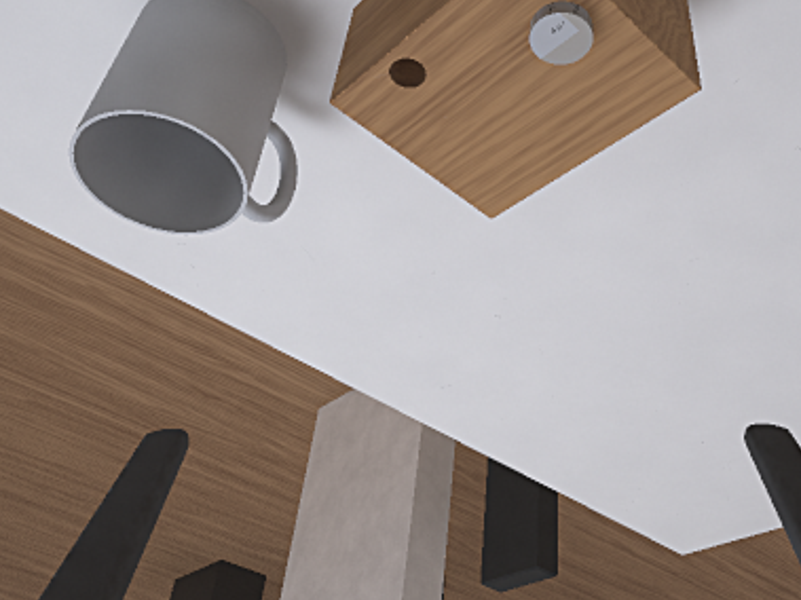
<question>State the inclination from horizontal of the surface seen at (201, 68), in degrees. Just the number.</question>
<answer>89</answer>
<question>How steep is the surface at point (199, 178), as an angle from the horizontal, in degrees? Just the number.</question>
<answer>89</answer>
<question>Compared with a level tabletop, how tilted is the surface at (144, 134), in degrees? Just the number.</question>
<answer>89</answer>
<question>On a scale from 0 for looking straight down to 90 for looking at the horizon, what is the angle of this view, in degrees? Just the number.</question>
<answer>54</answer>
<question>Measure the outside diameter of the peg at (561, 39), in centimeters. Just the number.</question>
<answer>3</answer>
